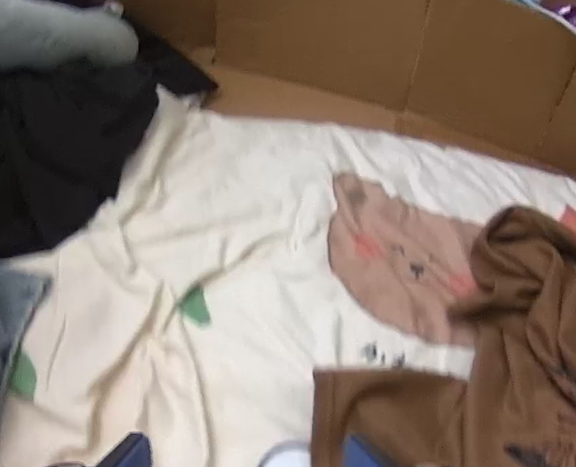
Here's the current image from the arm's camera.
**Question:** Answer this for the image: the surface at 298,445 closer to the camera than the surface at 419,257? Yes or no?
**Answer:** yes

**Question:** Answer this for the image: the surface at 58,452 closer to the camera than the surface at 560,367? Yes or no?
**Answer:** yes

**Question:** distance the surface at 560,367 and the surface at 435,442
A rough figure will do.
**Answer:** 145 millimeters

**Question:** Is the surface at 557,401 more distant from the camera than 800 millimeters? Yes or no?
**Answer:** no

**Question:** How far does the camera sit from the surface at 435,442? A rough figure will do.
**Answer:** 357 millimeters

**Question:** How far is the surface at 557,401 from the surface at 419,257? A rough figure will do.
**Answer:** 208 millimeters

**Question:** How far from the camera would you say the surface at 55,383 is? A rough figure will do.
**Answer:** 361 millimeters

